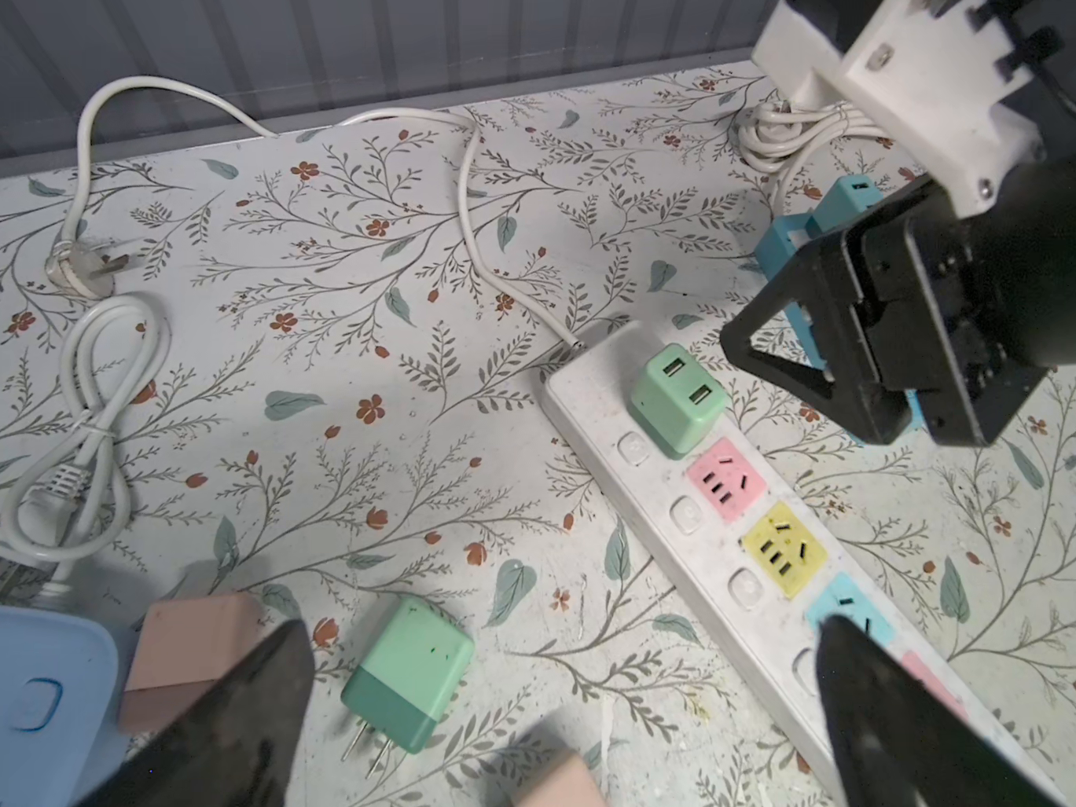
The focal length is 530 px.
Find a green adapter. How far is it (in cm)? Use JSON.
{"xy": [675, 396], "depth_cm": 25.4}
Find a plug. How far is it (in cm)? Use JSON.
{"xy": [398, 694], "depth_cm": 22.5}
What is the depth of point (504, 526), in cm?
28.9
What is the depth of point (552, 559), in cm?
28.4
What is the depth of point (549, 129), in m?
0.45
